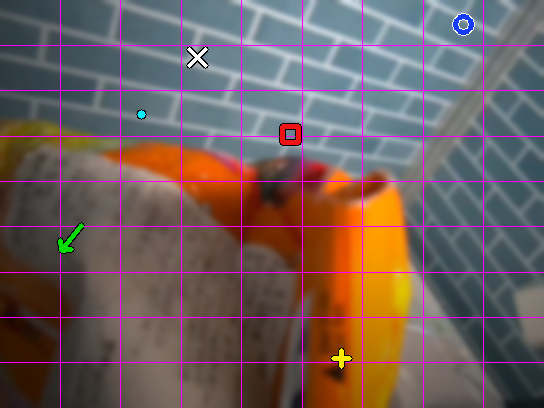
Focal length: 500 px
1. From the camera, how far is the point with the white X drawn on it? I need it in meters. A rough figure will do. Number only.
0.63
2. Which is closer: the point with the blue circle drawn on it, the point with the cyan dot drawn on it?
point with the cyan dot drawn on it
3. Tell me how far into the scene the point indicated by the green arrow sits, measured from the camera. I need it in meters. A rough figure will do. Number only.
0.09
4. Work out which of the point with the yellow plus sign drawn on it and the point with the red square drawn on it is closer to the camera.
point with the yellow plus sign drawn on it
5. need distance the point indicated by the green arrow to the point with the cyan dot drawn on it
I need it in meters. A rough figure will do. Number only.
0.58
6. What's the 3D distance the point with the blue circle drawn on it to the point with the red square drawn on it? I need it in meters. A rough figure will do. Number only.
0.31
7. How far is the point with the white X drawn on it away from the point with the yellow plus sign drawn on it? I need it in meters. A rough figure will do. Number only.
0.59
